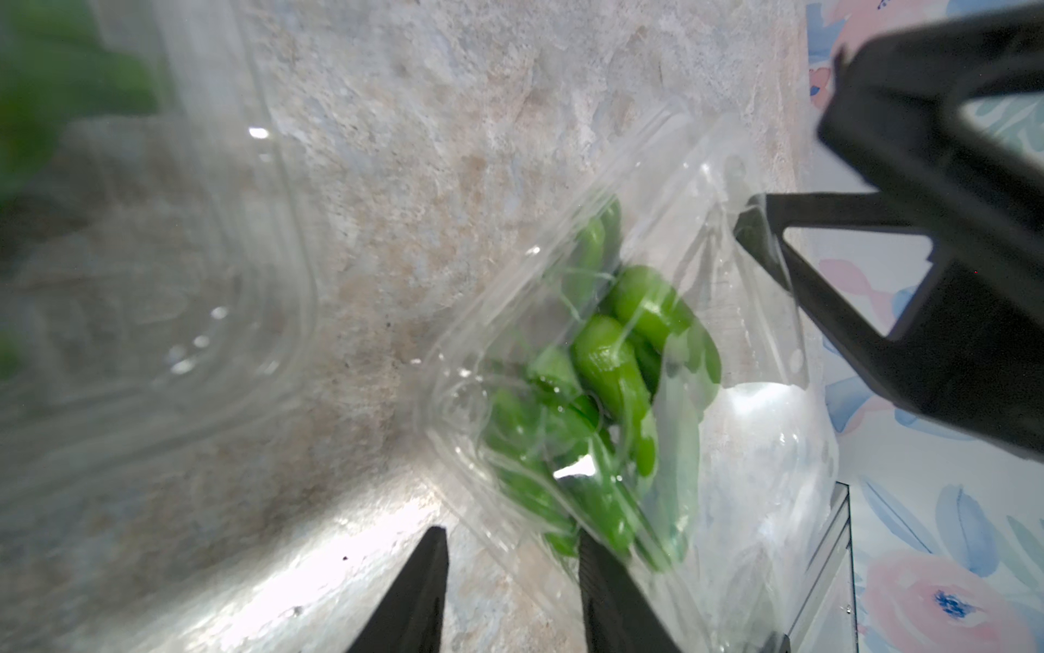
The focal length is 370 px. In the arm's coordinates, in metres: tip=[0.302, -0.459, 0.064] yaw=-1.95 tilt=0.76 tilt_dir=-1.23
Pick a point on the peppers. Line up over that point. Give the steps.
Peppers: at (614, 367)
Going straight down, the gripper lands at: (442, 483)
Offset right in the image ≈ 0.050 m
Offset up in the image ≈ 0.038 m
Image right, in the arm's axes = (cos(yaw), sin(yaw)) = (cos(-1.95), sin(-1.95)) = (-0.370, -0.929)
Image up, in the arm's axes = (-sin(yaw), cos(yaw)) = (0.929, -0.370)
Move = offset right × image right + offset up × image up = 0.050 × (-0.370, -0.929) + 0.038 × (0.929, -0.370) = (0.017, -0.061) m
Target = tip + move = (0.302, -0.459) + (0.017, -0.061) = (0.319, -0.520) m
Length of the move = √(0.017² + (-0.061)²) = 0.063 m
Lined up before the move (within 0.02 m)? 0.063 ≥ 0.02, so no
